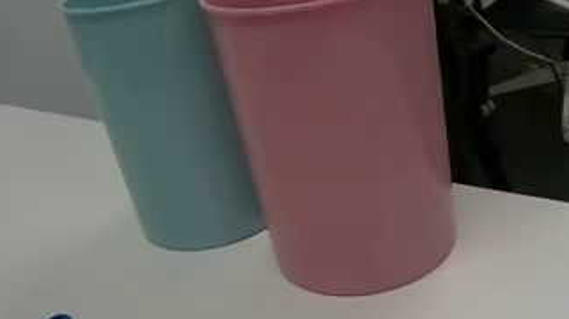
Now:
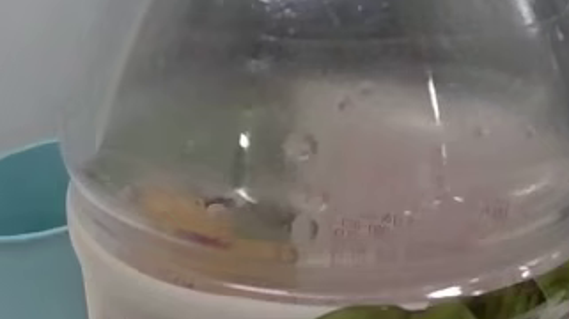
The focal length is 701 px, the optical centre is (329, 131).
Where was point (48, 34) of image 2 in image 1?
out of view
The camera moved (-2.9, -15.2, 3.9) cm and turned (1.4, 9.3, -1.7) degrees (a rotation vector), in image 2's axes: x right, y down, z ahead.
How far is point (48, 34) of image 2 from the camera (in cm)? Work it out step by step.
In image 1: out of view, so can't triangulate
Estimated depth ≈ 183.8 cm
